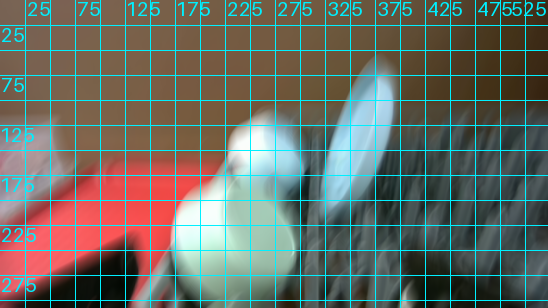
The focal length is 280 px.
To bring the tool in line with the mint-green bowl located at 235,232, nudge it left.
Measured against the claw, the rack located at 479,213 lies right.
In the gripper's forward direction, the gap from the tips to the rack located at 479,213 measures twenty-two centimetres.
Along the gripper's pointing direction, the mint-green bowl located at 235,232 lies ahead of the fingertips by nine centimetres.
